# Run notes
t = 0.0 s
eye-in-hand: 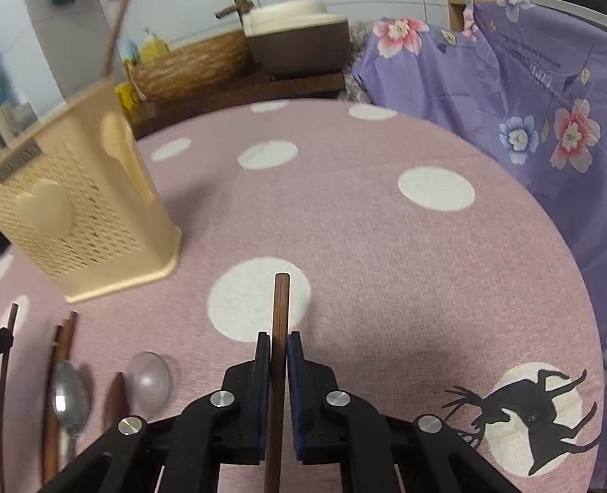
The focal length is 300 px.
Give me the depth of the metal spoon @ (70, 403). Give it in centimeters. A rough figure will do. 13 cm.
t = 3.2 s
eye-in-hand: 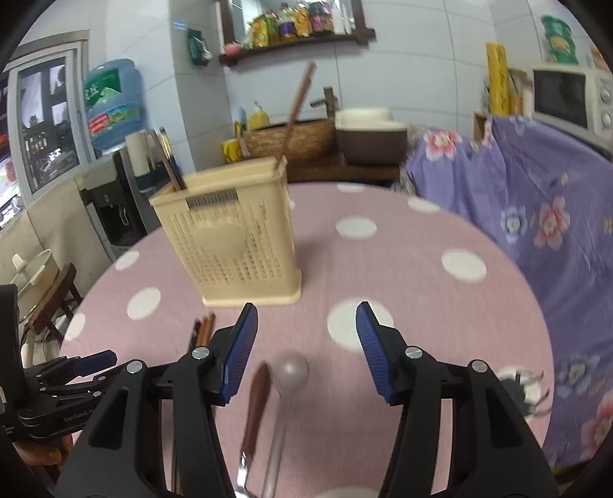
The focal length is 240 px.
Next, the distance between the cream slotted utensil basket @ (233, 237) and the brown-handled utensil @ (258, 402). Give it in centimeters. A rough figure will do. 16 cm.
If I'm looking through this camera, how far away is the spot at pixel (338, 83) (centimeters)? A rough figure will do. 92 cm.
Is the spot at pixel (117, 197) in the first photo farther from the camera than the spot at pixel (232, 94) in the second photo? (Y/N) N.
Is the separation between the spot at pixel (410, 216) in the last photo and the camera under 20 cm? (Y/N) N.
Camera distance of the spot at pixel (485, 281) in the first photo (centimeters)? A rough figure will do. 17 cm.
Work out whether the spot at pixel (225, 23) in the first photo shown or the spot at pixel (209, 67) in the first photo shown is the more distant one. The spot at pixel (225, 23) in the first photo shown.
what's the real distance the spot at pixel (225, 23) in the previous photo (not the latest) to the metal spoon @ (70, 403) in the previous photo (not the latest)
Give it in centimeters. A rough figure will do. 115 cm.
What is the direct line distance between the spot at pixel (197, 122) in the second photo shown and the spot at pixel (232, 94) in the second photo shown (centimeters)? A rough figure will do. 33 cm.
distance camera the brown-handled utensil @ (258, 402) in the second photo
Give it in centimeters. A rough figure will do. 17 cm.
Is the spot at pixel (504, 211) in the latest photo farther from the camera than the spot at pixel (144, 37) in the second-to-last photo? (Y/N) N.
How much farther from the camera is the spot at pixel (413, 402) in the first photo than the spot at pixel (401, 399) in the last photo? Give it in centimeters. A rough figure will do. 7 cm.
